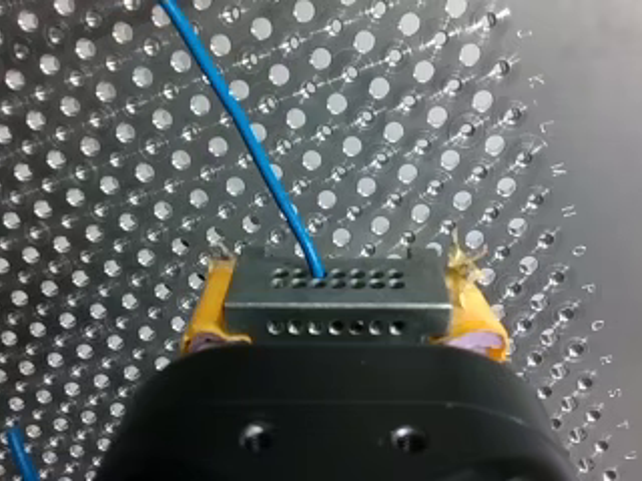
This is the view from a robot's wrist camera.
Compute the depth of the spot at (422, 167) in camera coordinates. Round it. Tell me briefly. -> Depth: 27 centimetres.
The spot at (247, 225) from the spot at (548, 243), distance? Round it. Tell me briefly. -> Best guess: 14 centimetres.
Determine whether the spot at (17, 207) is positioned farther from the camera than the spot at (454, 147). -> Yes.
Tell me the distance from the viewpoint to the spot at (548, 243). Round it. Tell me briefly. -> I'd say 28 centimetres.
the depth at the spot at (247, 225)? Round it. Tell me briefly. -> The camera is 30 centimetres from the spot at (247, 225).
